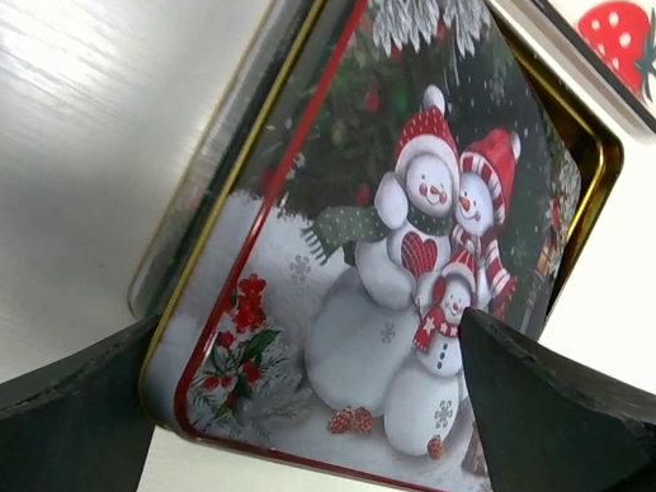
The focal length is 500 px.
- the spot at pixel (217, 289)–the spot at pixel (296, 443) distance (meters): 0.054
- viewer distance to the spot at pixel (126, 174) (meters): 0.192
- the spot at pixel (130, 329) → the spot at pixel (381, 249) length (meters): 0.076
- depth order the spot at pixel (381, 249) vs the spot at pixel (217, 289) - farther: spot at pixel (381, 249)
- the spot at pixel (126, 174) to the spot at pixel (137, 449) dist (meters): 0.109
